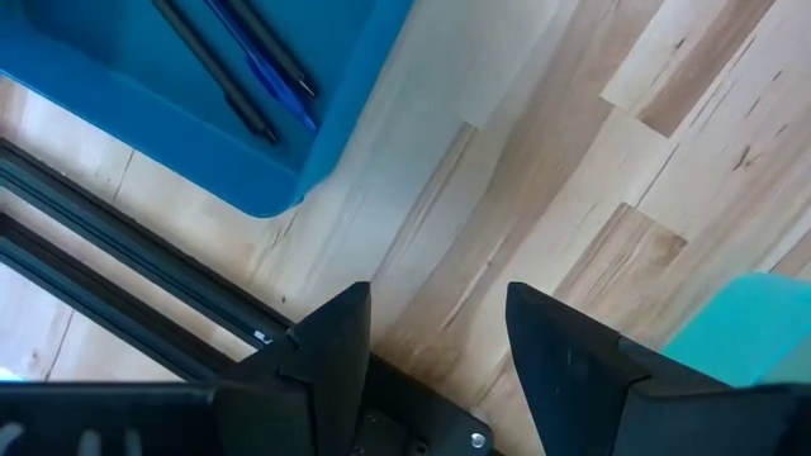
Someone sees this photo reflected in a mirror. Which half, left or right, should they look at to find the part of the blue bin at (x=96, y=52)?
right

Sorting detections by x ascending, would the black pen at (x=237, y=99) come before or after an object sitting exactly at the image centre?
before

